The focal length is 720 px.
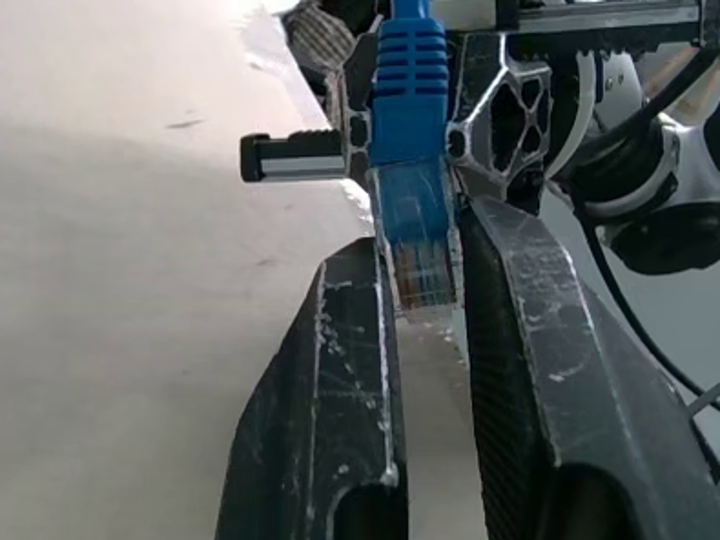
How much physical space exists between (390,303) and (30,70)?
328mm

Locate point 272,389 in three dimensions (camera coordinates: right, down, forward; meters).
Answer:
(-0.008, 0.011, 0.069)

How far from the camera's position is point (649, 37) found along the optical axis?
159 millimetres

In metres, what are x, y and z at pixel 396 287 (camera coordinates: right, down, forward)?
(0.005, 0.002, 0.104)

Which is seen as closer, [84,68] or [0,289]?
[0,289]

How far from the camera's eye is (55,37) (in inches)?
14.87

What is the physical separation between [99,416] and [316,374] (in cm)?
16.8

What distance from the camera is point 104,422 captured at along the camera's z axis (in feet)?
0.704

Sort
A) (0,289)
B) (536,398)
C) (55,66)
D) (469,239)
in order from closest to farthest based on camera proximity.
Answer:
(536,398), (469,239), (0,289), (55,66)

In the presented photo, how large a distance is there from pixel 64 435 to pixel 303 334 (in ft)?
0.525

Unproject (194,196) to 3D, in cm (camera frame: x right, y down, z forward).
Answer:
(-7.6, -3.4, 32.7)

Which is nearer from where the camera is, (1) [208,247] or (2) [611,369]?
(2) [611,369]

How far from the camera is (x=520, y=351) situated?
66mm

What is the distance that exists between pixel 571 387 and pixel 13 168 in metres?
0.273

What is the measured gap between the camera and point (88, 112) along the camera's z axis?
33.9cm

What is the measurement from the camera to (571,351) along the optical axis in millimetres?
66

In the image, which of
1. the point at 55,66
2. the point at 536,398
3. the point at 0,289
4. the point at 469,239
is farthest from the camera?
the point at 55,66

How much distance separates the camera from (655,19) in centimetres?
15.7

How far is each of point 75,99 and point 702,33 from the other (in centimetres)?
28.7

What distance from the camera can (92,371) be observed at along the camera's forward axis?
0.226 metres

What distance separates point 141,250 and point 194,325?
0.042 meters

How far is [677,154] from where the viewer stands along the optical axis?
0.337 meters

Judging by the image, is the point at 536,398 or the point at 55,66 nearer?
the point at 536,398
